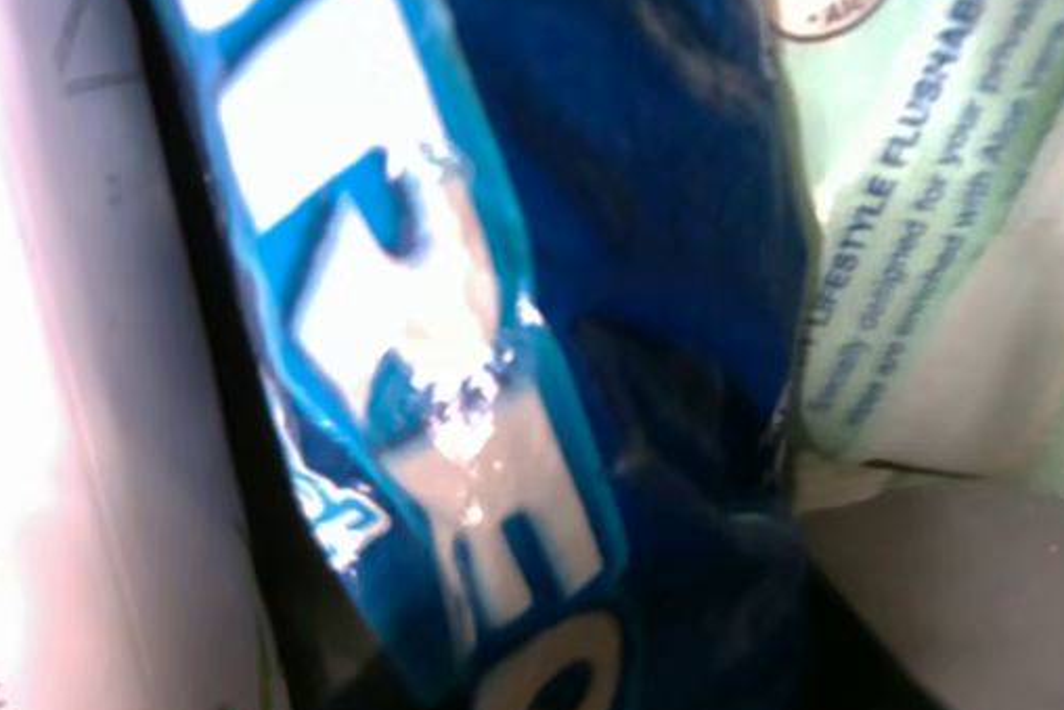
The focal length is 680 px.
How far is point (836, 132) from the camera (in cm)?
6.6
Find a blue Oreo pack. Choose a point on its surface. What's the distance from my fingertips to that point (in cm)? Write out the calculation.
Where the fingertips would meet: pixel (619, 591), depth ~ 9.5 cm
Blue Oreo pack: pixel (524, 417), depth ~ 5.5 cm
Forward = object depth - fingertip depth = 5.5 - 9.5 = -4.0 cm
Right of the fingertips ~ -0.7 cm
Down from the fingertips ~ -2.8 cm
Total distance = sqrt(forward**2 + right**2 + down**2) = sqrt((-4.0)**2 + (-0.7)**2 + (-2.8)**2) = 4.9 cm
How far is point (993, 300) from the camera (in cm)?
7.1
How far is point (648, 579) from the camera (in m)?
0.061
